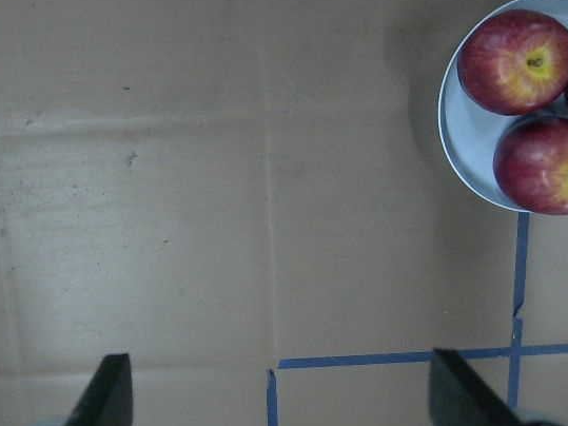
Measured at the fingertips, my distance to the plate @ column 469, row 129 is 345 mm.
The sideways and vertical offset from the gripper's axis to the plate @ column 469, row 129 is 188 mm to the right and 84 mm up.
